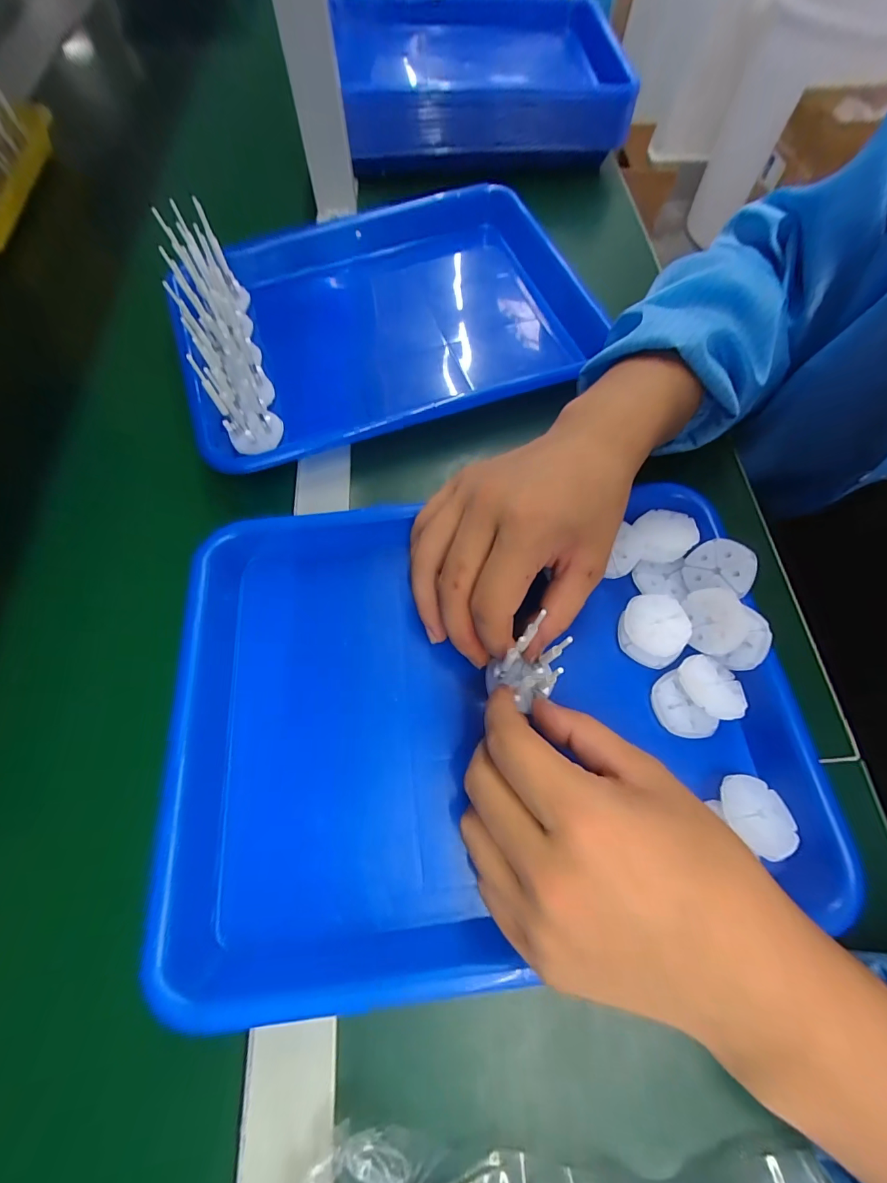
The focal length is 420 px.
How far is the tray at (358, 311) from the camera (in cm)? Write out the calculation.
Endpoints: (183, 384), (572, 271)
Actual size ~ 34.7 cm
Size in pixels = sqrt((572 - 183)**2 + (384 - 271)**2) = 405 px
Distance = focal length * actual size / size in pixels = 420 * 34.7 / 405 = 36.0 cm
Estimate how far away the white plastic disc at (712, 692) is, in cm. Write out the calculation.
Endpoints: (681, 663), (745, 714)
Actual size ~ 4.6 cm
Size in pixels = sqrt((745 - 681)**2 + (714 - 663)**2) = 82 px
Distance = focal length * actual size / size in pixels = 420 * 4.6 / 82 = 23.6 cm
